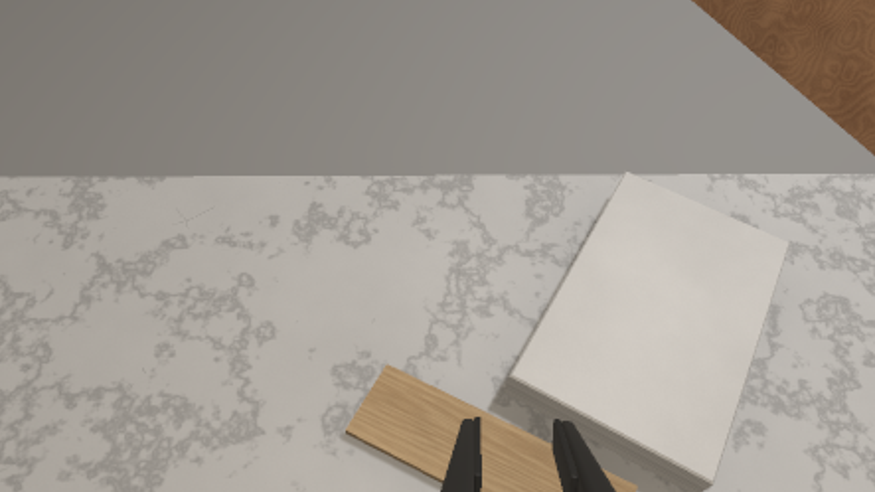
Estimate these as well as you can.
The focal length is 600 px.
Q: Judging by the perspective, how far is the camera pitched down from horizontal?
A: 53°
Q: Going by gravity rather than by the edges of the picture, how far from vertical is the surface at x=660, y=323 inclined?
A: 90°
